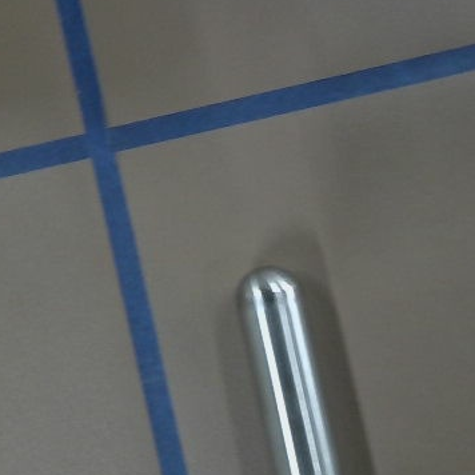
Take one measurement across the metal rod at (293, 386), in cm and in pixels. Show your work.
Physical span ≈ 2.1 cm
Opposite edges: (261, 394), (317, 382)
Span in pixels = √((317 − 261)² + (394 − 382)²) = 57 px
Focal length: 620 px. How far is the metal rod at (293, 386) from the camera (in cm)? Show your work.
Depth = focal length × physical span / span in pixels = 620 × 2.1 / 57 = 22.8 cm
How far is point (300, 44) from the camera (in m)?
0.238
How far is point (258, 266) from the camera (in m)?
0.236
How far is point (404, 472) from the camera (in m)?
0.230
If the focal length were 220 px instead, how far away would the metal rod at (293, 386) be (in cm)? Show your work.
Depth = focal length × physical span / span in pixels = 220 × 2.1 / 57 = 8.1 cm
